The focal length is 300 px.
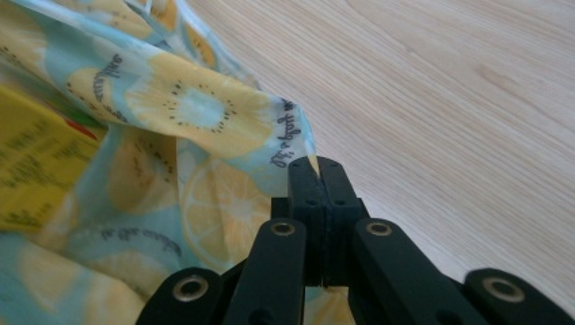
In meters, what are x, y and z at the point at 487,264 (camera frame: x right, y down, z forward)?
(0.084, 0.043, 0.122)

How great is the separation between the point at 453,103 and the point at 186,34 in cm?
15.1

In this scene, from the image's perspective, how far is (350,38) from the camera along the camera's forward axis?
169 mm

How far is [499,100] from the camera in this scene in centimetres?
14.5

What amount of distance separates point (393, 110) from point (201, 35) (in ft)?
0.385

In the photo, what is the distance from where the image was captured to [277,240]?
67mm

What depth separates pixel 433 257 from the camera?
4.96 inches

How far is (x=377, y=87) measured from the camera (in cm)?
15.6

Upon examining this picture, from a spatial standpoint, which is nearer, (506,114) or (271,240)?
(271,240)

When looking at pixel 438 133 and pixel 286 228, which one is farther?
pixel 438 133

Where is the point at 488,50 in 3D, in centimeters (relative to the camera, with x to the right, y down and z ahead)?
(10.7, -5.9, 15.5)

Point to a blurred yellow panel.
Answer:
[34, 163]

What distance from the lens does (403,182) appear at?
0.453 feet

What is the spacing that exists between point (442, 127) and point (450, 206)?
0.039 meters

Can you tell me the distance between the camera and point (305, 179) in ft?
0.301

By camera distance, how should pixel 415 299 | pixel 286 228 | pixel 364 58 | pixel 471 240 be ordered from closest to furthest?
pixel 415 299 < pixel 286 228 < pixel 471 240 < pixel 364 58

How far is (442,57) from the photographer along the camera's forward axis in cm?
15.7

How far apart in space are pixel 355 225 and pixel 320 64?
117mm
